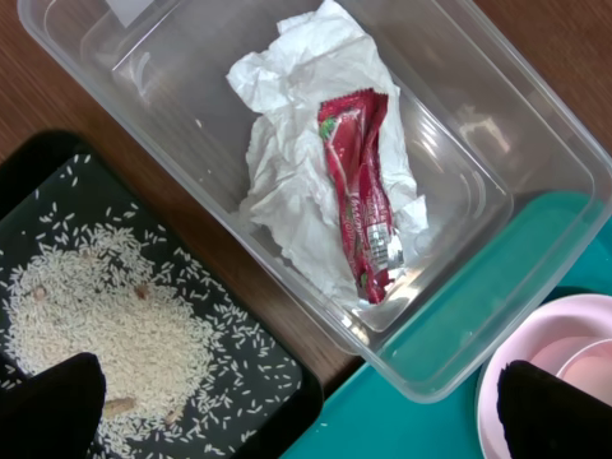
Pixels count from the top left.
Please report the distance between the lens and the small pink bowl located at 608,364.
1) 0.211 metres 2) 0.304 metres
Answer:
2
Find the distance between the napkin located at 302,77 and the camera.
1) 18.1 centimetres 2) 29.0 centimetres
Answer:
2
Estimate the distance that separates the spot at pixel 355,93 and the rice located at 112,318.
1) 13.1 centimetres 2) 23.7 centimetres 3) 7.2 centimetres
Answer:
2
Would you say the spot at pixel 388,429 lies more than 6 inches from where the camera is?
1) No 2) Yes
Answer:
2
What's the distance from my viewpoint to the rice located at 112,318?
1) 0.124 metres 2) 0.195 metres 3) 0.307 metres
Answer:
3
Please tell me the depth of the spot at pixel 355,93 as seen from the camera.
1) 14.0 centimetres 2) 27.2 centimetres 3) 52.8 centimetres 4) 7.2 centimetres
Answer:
2
